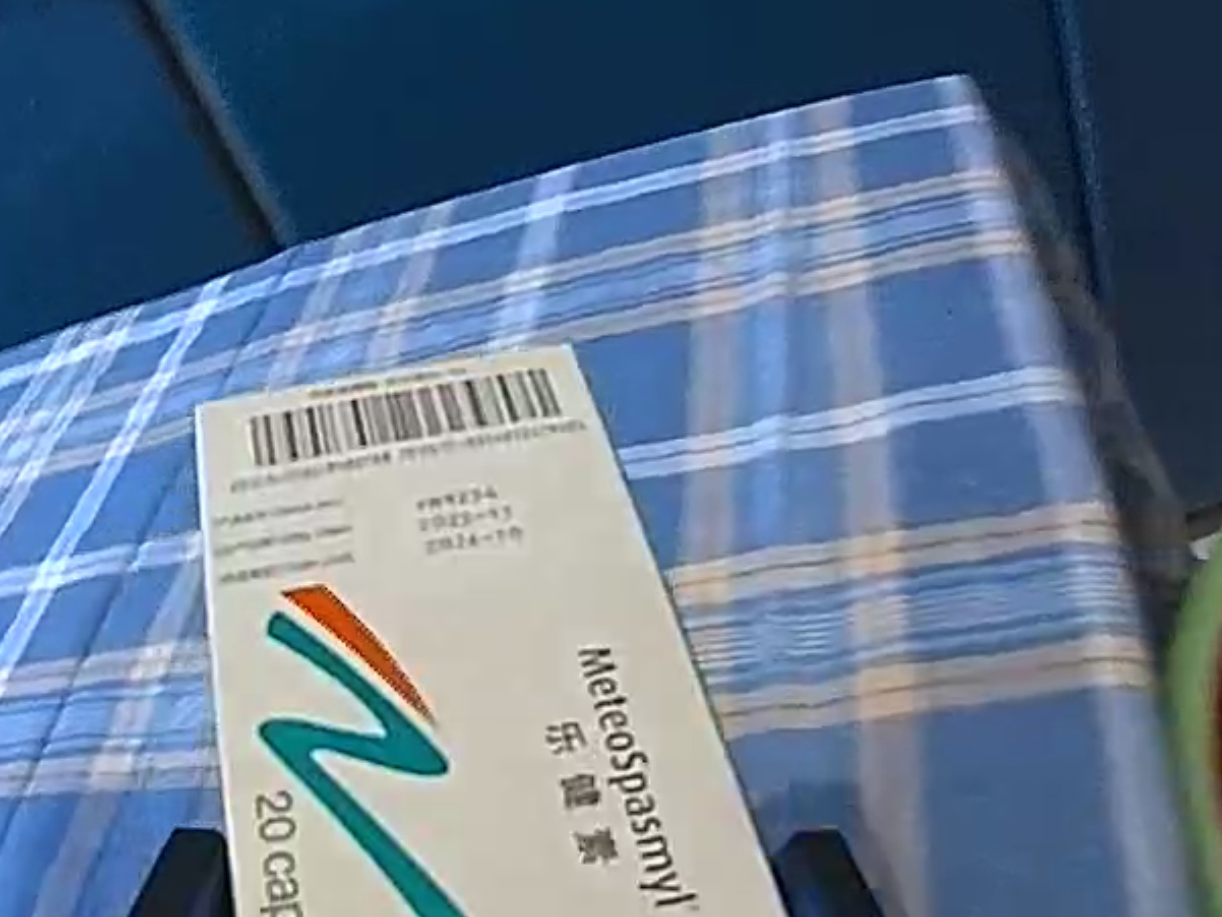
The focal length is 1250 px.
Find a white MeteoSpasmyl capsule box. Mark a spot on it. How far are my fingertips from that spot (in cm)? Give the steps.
Where the fingertips would meet: pixel (510, 884), depth ≈ 12.9 cm
White MeteoSpasmyl capsule box: pixel (501, 871), depth ≈ 10.9 cm
Ahead = object depth - fingertip depth = 10.9 - 12.9 = -2.0 cm
Right of the fingertips ≈ -0.1 cm
Down from the fingertips ≈ -0.7 cm
Total distance = sqrt(ahead^2 + right^2 + down^2) = sqrt((-2.0)^2 + (-0.1)^2 + (-0.7)^2) = 2.1 cm
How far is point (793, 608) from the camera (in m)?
0.26
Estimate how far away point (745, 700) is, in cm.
25.0
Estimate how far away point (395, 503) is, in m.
0.14
